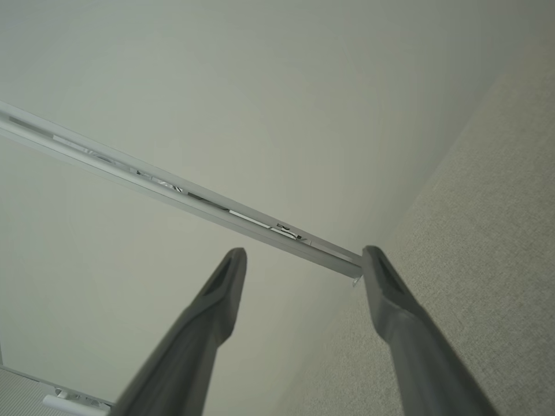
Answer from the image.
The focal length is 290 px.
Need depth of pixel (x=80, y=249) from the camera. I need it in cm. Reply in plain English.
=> Pixel (x=80, y=249) is at a depth of 82.2 centimetres.
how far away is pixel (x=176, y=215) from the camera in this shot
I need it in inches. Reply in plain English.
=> The distance between the lens and pixel (x=176, y=215) is 29.5 inches.
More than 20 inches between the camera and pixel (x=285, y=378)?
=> Yep
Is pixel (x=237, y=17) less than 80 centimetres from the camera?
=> Yep
